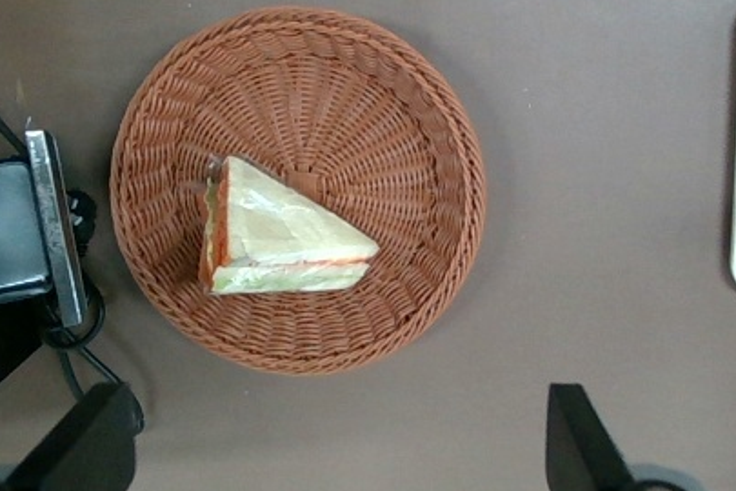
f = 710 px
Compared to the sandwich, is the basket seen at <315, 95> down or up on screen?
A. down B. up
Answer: B. up
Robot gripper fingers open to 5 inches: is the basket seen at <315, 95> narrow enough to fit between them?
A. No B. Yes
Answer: A. No
